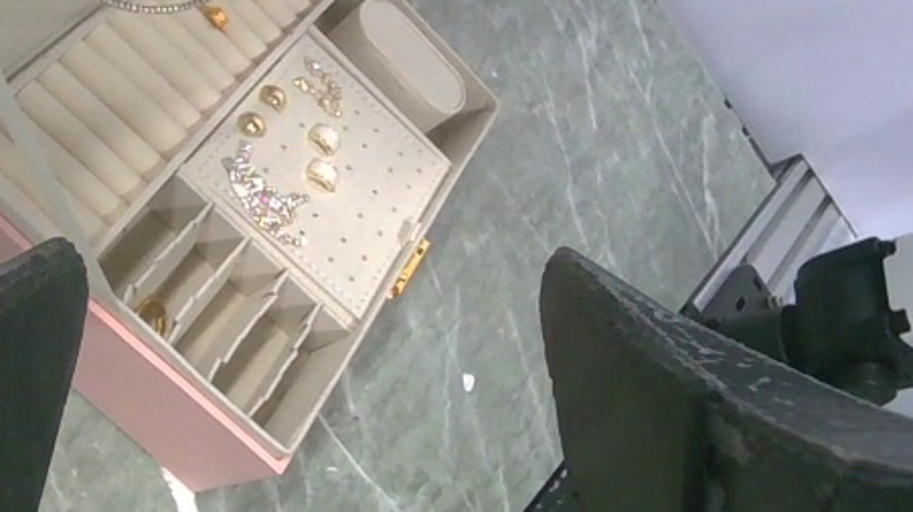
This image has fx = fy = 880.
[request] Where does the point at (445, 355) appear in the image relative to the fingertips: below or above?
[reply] Below
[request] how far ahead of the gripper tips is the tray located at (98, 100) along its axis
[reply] 15.3 centimetres
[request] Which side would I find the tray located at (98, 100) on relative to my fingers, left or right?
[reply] Left
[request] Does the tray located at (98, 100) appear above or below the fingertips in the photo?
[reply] Above
